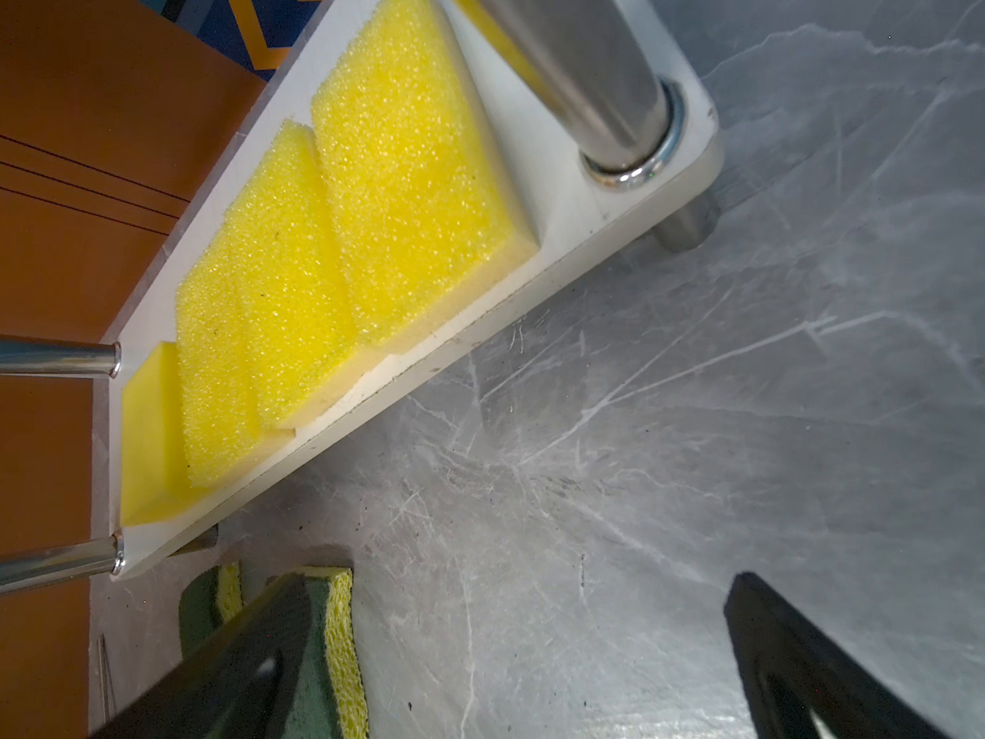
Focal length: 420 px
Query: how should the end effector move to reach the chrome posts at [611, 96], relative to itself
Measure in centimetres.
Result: right by 2.1, up by 9.5 and forward by 4.5
